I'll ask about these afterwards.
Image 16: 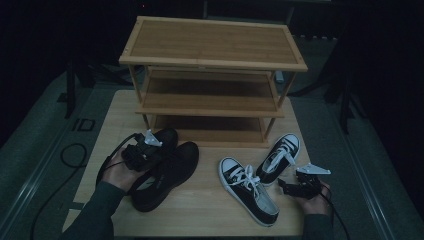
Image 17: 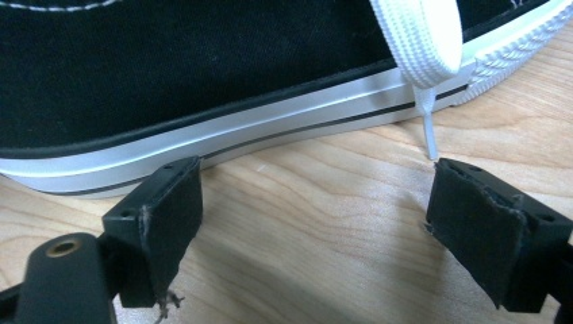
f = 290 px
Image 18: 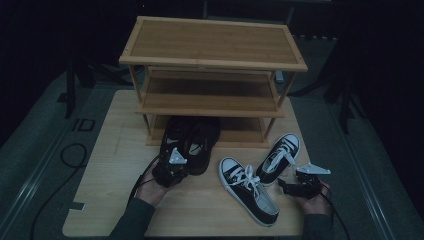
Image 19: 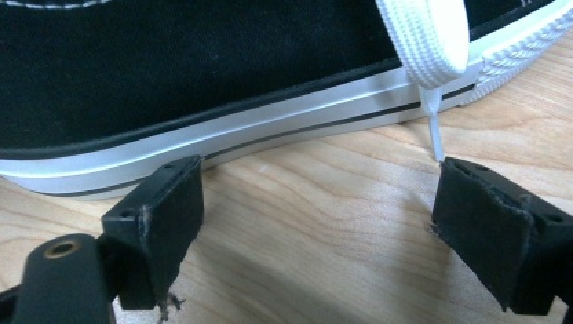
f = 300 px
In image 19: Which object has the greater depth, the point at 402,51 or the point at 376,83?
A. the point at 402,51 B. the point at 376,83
B. the point at 376,83
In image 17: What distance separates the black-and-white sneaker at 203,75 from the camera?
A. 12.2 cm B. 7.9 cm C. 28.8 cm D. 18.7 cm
B. 7.9 cm
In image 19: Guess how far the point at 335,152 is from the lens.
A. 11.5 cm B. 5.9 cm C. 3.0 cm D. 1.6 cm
A. 11.5 cm
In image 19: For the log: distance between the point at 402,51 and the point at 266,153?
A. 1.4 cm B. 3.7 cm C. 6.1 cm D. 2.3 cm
C. 6.1 cm
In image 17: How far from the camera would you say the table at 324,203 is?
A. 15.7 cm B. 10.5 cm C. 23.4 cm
B. 10.5 cm
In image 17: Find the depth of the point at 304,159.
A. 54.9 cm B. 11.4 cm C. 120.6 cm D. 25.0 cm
B. 11.4 cm
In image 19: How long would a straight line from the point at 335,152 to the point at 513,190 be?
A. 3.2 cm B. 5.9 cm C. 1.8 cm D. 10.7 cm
B. 5.9 cm
